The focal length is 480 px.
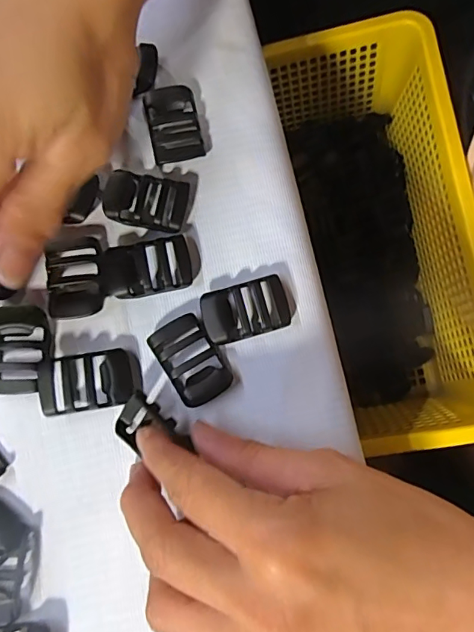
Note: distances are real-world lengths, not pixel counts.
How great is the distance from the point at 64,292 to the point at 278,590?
0.15 metres

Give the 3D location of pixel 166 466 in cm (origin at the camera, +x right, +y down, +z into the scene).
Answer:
(-2.6, 5.6, 17.8)

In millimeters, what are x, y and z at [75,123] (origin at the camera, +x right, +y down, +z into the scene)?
(-53, -63, 157)

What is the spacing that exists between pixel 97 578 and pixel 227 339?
0.12 meters

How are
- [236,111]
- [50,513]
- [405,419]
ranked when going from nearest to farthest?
[50,513], [236,111], [405,419]

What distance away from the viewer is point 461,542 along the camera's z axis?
0.15m

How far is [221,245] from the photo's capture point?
22.8 cm

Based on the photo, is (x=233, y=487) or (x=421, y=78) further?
(x=421, y=78)

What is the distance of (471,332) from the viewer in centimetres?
33.0

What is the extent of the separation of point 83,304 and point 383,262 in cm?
27.5

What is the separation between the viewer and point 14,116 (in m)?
0.15

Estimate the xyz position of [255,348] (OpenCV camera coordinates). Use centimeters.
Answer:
(0.9, 1.5, 22.0)

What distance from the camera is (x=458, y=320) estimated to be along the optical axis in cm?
34.7

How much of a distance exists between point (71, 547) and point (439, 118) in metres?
0.34

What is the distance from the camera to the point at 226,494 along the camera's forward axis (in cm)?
16.0

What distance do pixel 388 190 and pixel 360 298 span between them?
0.09m

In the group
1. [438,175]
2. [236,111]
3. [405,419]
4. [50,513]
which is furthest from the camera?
[405,419]

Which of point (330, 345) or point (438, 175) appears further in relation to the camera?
point (438, 175)

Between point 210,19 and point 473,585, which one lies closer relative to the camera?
point 473,585

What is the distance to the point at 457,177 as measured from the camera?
1.067 feet

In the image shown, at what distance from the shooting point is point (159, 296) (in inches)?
8.77

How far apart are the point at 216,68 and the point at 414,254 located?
0.24 meters

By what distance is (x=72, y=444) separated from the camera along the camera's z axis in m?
0.21
